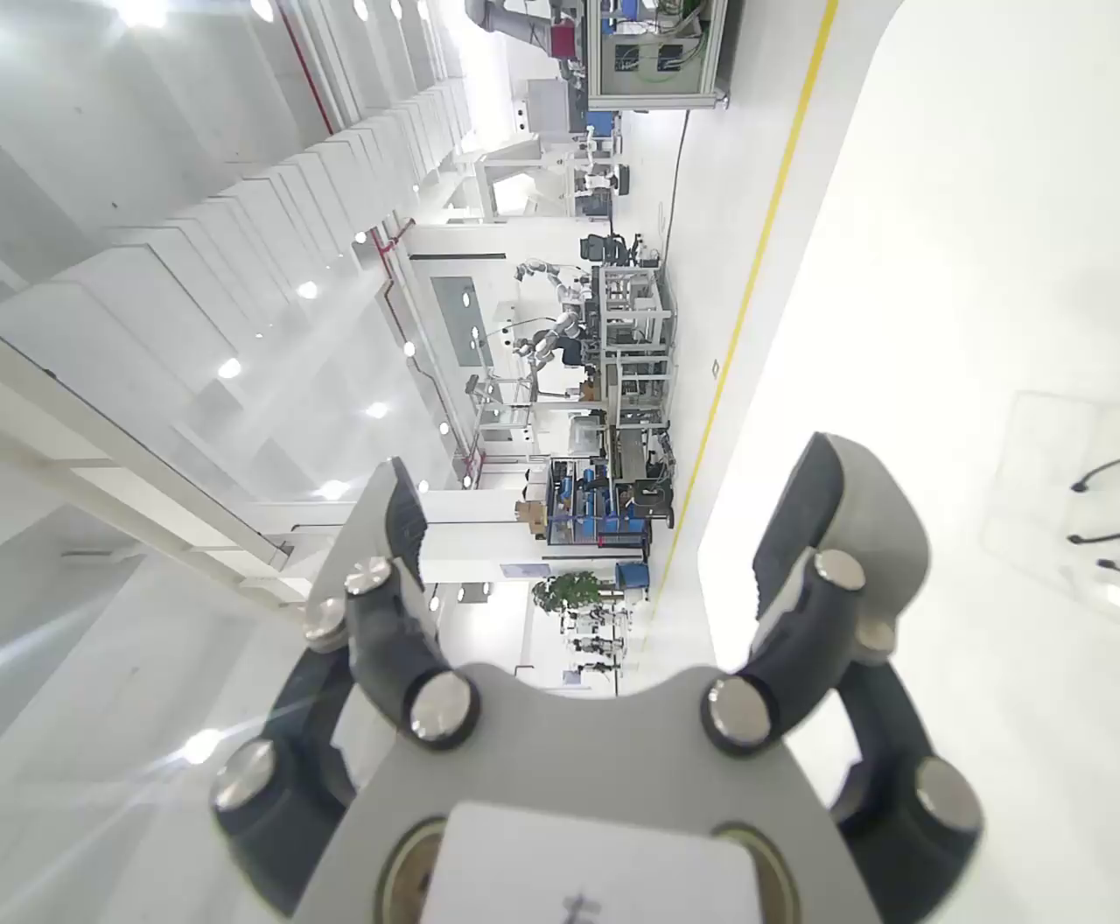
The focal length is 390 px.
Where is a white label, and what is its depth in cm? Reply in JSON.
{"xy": [507, 864], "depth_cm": 5.4}
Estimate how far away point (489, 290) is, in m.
6.50
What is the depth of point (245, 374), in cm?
409.2
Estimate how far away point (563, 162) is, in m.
6.36
